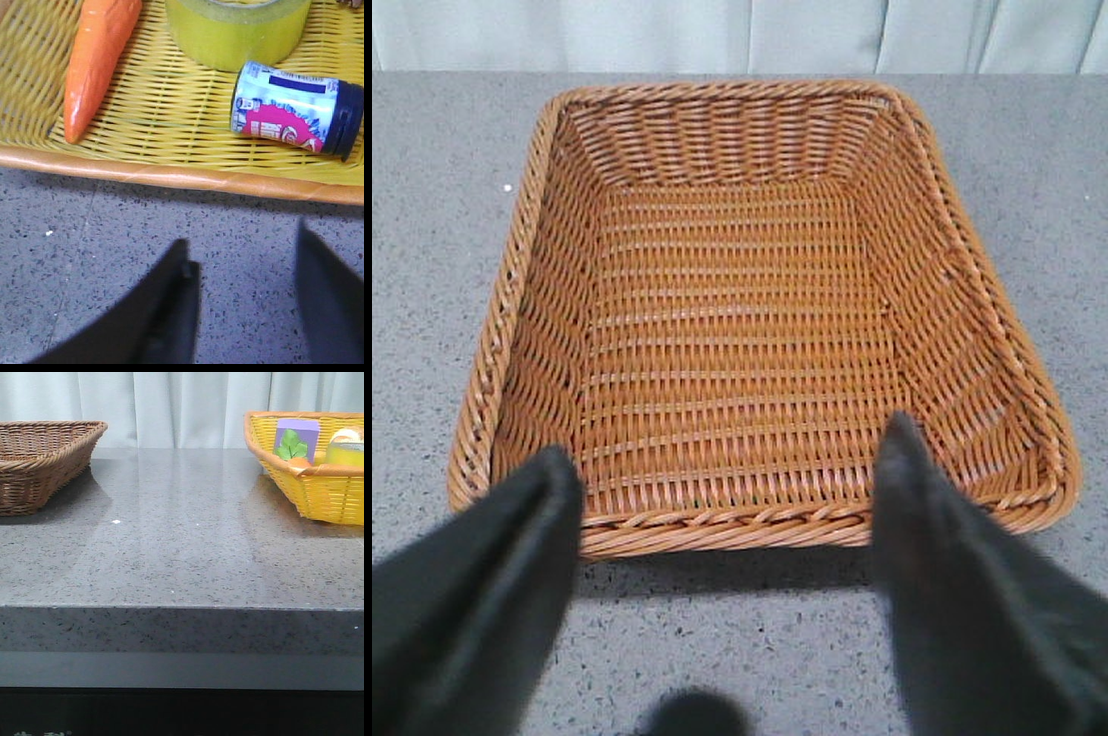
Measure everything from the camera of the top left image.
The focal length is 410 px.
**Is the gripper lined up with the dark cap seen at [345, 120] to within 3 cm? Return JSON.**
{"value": false}

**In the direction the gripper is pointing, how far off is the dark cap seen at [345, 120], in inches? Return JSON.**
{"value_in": 5.4}

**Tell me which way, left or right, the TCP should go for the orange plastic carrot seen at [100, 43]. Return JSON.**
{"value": "left"}

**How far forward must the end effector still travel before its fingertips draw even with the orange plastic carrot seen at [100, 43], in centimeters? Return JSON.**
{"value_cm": 19.7}

